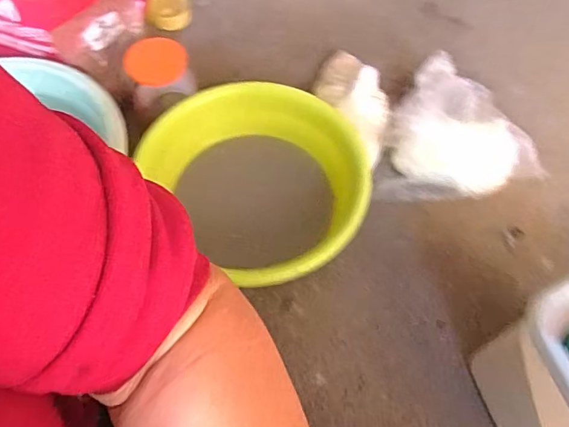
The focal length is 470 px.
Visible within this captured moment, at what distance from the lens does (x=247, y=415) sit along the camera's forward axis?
18.9 cm

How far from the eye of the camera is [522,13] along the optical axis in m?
0.980

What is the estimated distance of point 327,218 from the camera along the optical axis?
79.2 cm

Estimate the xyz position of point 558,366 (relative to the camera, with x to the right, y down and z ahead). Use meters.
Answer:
(0.259, 0.145, 0.442)

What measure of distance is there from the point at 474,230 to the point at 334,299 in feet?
0.867

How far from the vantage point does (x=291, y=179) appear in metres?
0.811

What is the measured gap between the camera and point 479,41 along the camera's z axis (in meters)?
0.960

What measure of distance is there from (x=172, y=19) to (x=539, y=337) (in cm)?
90.7

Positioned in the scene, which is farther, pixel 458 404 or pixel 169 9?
pixel 169 9

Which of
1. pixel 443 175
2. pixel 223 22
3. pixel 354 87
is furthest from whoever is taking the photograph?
pixel 223 22

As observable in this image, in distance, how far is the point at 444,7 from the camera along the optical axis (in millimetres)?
1028

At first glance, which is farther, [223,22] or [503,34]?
[223,22]

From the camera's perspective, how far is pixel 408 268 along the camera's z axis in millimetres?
745

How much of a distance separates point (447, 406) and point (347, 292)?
0.682ft

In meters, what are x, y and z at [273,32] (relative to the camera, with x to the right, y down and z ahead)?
(-0.024, -0.408, 1.051)

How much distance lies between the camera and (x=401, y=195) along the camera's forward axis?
0.764 metres

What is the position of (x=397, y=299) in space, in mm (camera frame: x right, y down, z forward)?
(175, 132, 722)

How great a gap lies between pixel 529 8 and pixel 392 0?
28.7 cm

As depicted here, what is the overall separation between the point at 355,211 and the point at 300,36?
565mm

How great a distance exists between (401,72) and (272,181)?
15.25 inches

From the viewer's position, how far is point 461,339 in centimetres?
69.0

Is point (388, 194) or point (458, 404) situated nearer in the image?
point (458, 404)

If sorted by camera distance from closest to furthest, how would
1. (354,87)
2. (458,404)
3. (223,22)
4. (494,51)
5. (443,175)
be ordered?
(458,404) → (443,175) → (354,87) → (494,51) → (223,22)
